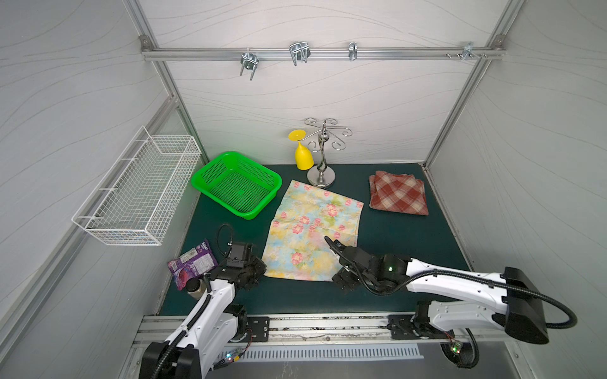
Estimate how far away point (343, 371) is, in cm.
68.4
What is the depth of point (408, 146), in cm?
118.8
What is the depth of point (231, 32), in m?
0.79
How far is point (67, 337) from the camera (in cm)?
53.7
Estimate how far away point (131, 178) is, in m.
0.69
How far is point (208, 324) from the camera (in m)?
0.48
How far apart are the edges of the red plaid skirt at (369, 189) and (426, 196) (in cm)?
26.2
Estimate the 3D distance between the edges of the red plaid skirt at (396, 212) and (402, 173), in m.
0.21
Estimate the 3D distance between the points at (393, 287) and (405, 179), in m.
0.70
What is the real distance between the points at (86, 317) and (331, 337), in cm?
66.8
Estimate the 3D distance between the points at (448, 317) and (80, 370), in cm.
91.7
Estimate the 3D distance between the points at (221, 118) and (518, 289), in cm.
111.3
